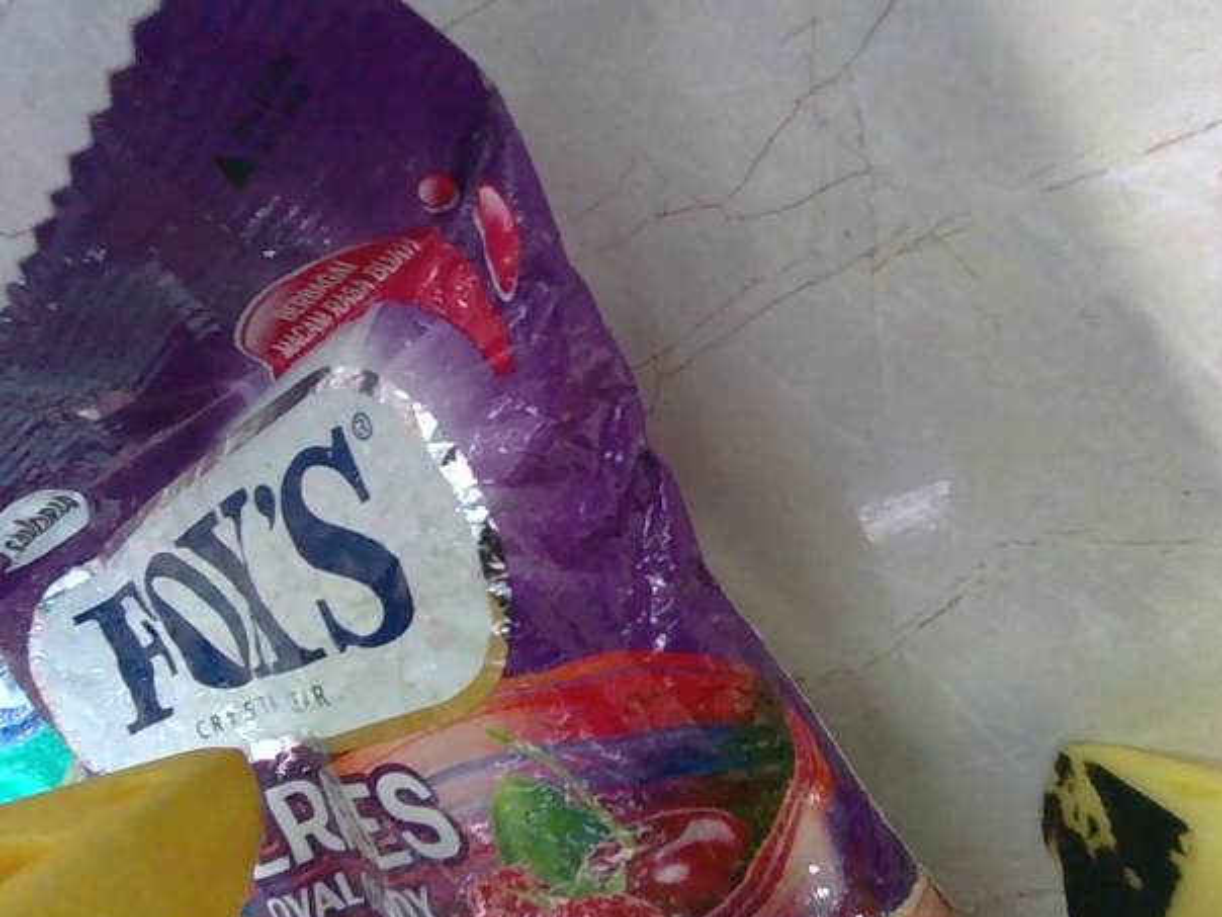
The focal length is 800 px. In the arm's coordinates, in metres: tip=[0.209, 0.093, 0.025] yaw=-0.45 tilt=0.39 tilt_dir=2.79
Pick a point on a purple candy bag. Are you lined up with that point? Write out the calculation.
Purple candy bag: pixel (506, 669)
Going straight down, the gripper lands at: (650, 788)
Error right in the picture ≈ -0.008 m
Error up in the picture ≈ 0.027 m
Picture right, in the arm's axes = (cos(yaw), sin(yaw)) = (cos(-0.45), sin(-0.45)) = (0.900, -0.435)
Picture up, in the arm's axes = (-sin(yaw), cos(yaw)) = (0.435, 0.900)
Move = error right × picture right + error up × picture up = -0.008 × (0.900, -0.435) + 0.027 × (0.435, 0.900) = (0.005, 0.028) m
Goal = tip + move = (0.209, 0.093) + (0.005, 0.028) = (0.214, 0.121) m
Distance to move = √(0.005² + 0.028²) = 0.028 m
Lined up (within 0.02 m)? 0.028 ≥ 0.02, so no
